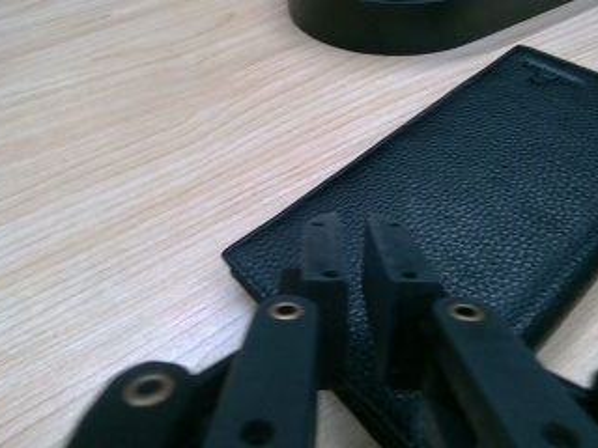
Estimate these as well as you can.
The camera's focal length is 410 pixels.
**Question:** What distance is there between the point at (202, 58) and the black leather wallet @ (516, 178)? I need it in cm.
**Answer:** 19.5

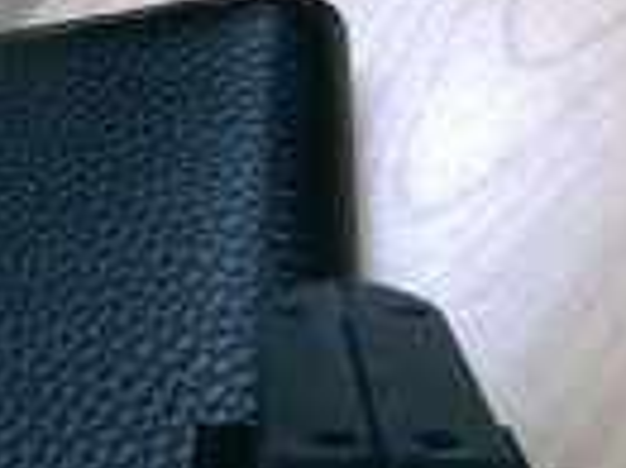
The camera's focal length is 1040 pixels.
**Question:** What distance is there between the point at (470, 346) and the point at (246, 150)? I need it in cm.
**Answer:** 3.8

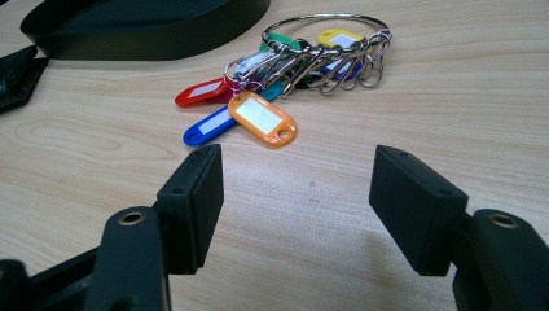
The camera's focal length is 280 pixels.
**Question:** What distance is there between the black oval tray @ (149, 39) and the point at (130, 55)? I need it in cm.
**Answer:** 3.7

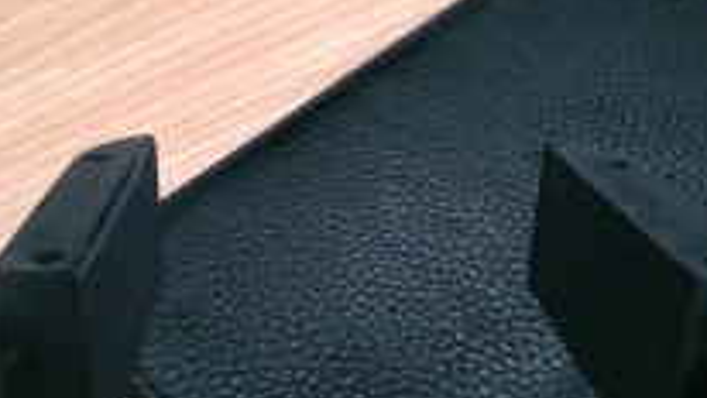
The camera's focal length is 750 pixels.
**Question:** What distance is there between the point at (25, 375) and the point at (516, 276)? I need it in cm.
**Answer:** 9.9

